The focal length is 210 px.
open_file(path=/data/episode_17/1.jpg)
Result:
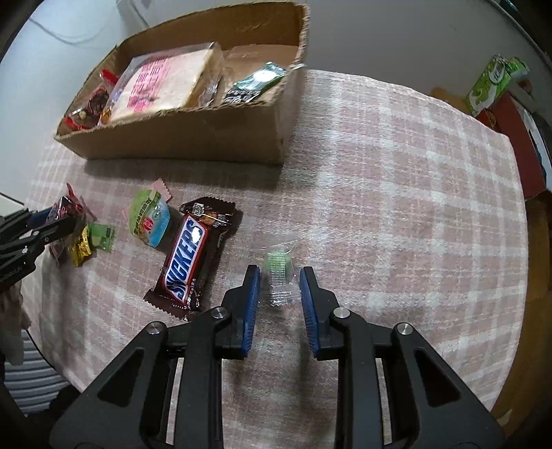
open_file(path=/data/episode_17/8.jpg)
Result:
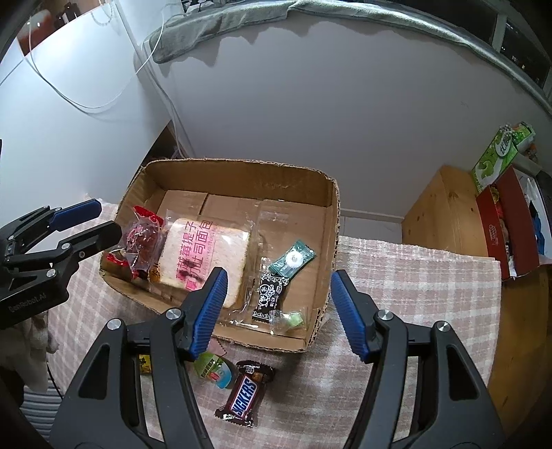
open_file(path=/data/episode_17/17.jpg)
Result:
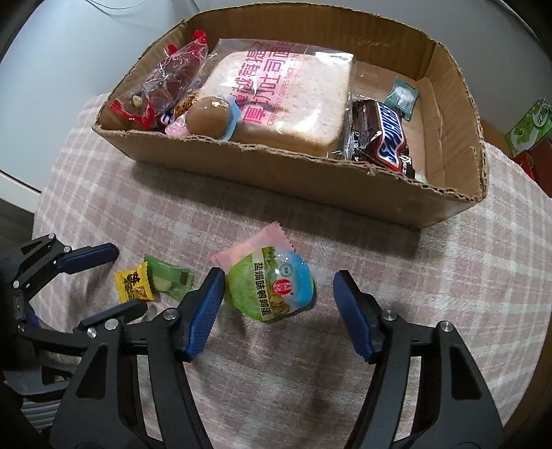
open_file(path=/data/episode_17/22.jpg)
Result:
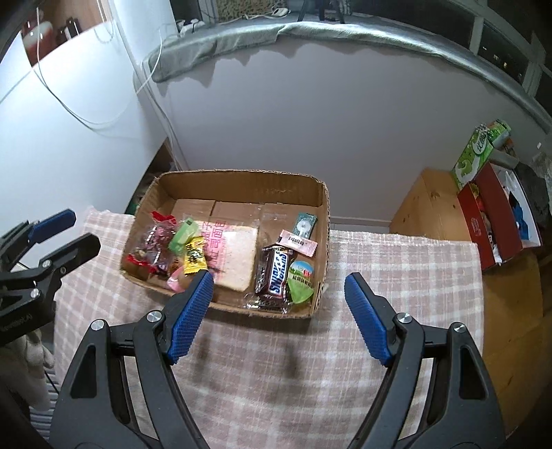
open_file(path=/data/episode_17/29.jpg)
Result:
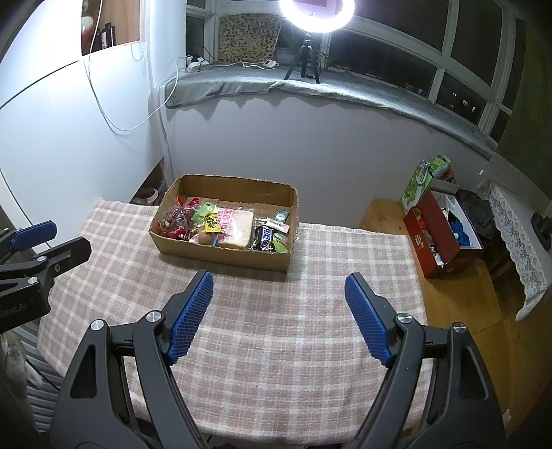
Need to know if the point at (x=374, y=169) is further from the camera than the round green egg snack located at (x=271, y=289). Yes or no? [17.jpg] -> no
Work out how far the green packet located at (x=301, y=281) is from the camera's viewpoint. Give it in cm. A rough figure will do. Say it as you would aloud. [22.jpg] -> twenty-three centimetres
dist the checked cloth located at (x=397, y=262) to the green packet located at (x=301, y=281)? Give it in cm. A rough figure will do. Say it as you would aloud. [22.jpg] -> fourteen centimetres
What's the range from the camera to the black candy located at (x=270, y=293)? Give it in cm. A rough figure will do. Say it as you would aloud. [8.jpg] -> twenty centimetres
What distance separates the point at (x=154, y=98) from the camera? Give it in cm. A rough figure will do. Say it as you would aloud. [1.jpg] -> thirteen centimetres
